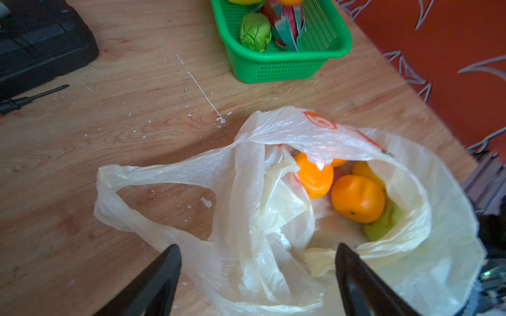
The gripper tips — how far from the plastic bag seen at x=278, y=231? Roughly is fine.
about 199 mm
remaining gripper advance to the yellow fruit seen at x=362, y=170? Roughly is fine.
about 198 mm
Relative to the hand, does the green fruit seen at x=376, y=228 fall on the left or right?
right
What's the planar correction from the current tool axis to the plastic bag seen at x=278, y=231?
36 mm to the right, 141 mm down
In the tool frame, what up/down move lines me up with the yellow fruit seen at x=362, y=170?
77 mm down
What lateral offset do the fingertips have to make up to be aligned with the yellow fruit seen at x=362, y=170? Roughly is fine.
186 mm to the right
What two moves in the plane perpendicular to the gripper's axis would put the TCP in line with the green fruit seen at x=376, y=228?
191 mm to the right, 138 mm down
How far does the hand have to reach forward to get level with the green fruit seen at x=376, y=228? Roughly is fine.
about 135 mm
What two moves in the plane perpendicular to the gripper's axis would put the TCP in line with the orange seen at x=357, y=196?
154 mm to the right, 89 mm down
